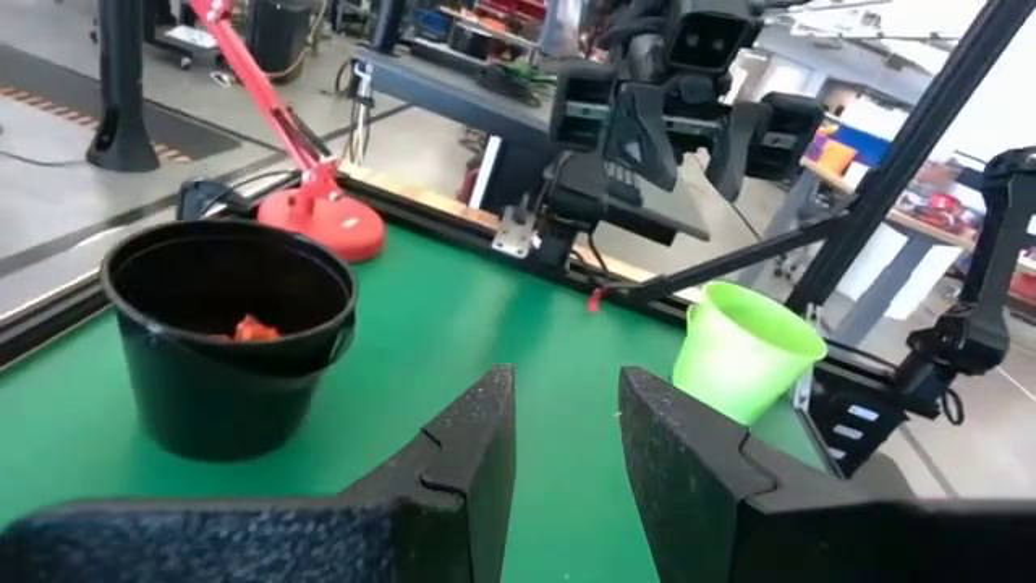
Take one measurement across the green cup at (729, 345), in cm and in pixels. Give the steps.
Real size ~ 12.6 cm
Edge pixels: (687, 322), (794, 382)
Size in pixels = sqrt((794 - 687)**2 + (382 - 322)**2) = 123 px
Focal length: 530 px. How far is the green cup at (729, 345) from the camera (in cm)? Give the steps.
Depth = focal length * real size / size in pixels = 530 * 12.6 / 123 = 54.3 cm
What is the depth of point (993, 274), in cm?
73.4
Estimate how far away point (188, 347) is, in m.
0.277
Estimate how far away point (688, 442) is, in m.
0.072
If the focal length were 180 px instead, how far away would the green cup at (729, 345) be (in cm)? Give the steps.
Depth = focal length * real size / size in pixels = 180 * 12.6 / 123 = 18.4 cm
